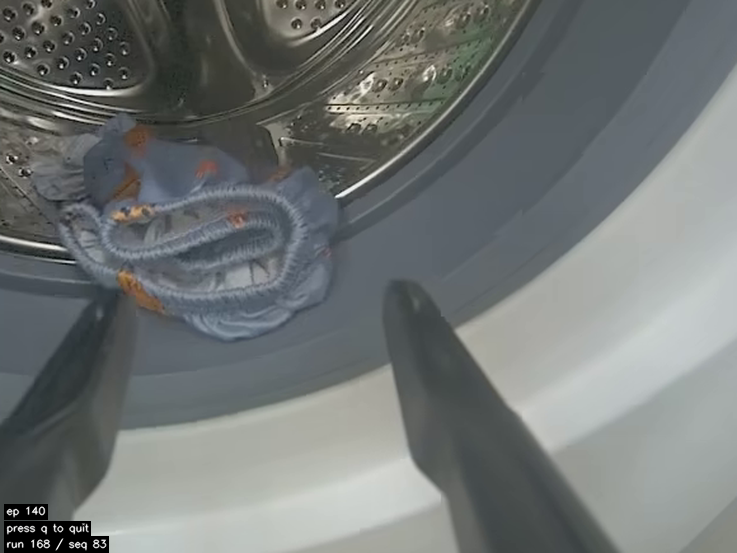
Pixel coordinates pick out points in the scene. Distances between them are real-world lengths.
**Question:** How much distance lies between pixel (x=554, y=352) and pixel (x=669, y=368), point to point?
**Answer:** Approximately 4.2 cm.

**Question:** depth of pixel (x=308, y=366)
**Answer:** 21.1 cm, roughly.

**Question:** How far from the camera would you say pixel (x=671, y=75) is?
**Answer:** About 16.2 cm.

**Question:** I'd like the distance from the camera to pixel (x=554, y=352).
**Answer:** Maybe 22.6 cm.

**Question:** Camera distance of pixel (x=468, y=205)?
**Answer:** 21.6 cm or so.

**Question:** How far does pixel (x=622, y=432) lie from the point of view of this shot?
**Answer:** Approximately 25.4 cm.

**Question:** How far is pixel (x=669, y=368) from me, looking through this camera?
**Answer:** About 23.5 cm from the camera.

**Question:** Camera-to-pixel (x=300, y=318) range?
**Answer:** Estimated at 21.4 cm.

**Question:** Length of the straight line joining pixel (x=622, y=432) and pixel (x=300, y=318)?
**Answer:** 12.8 cm

